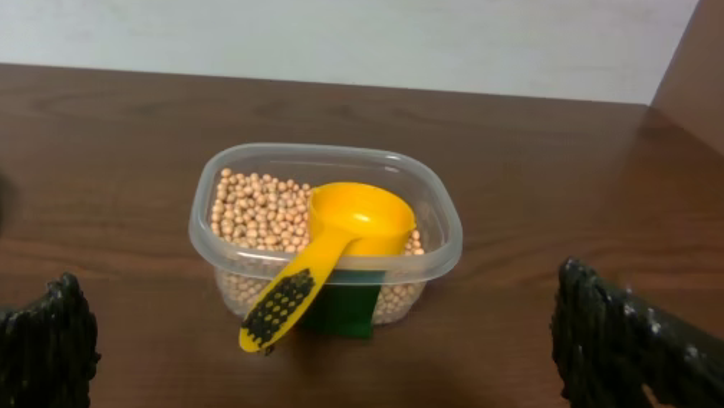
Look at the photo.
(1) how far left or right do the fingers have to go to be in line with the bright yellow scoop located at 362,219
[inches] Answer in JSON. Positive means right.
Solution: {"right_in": 1.2}
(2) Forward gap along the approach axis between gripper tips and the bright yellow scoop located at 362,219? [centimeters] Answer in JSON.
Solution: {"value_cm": 18.0}
